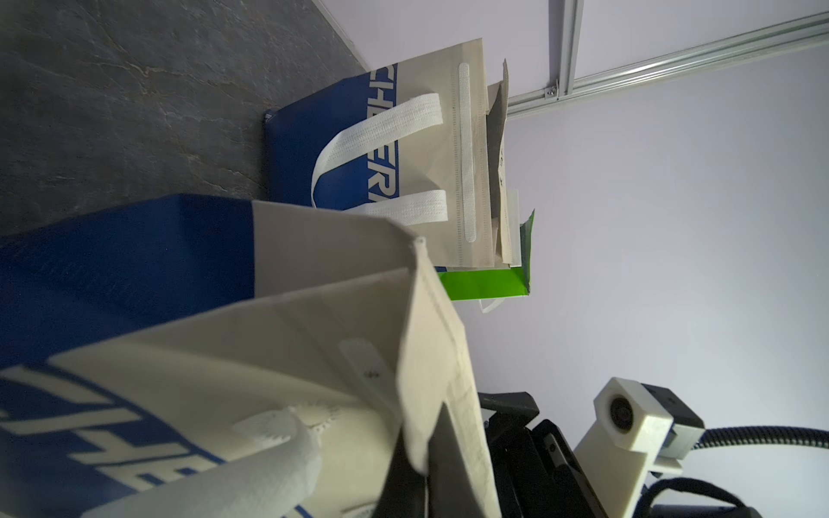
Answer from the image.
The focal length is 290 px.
* **lateral move to align with the green bag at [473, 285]:** Right 8cm
* **end effector to the green bag axial:** 28cm
* **claw alignment to the white handle strap at [421, 207]:** Right 0cm, then up 1cm
* **TCP approach distance the white handle strap at [421, 207]:** 18cm
